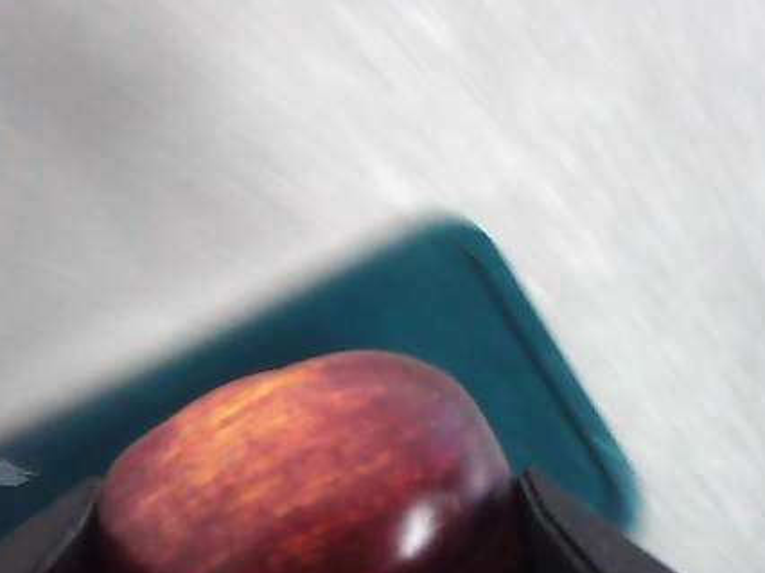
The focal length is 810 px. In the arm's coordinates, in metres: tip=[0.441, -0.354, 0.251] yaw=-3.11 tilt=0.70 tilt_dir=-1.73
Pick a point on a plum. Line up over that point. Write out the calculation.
Plum: pixel (316, 541)
Spot straight below the gripper: (321, 498)
Offset right in the picture ≈ -0.005 m
Offset up in the picture ≈ -0.008 m
Picture right, in the arm's axes = (cos(yaw), sin(yaw)) = (cos(-3.11), sin(-3.11)) = (-1.000, -0.032)
Picture up, in the arm's axes = (-sin(yaw), cos(yaw)) = (0.032, -1.000)
Move = offset right × picture right + offset up × picture up = -0.005 × (-1.000, -0.032) + (-0.008) × (0.032, -1.000) = (0.005, 0.008) m
New position = tip + move = (0.441, -0.354) + (0.005, 0.008) = (0.446, -0.346) m
Length of the move = √(0.005² + 0.008²) = 0.009 m
Lined up before the move (within 0.02 m)? 0.009 < 0.02, so yes
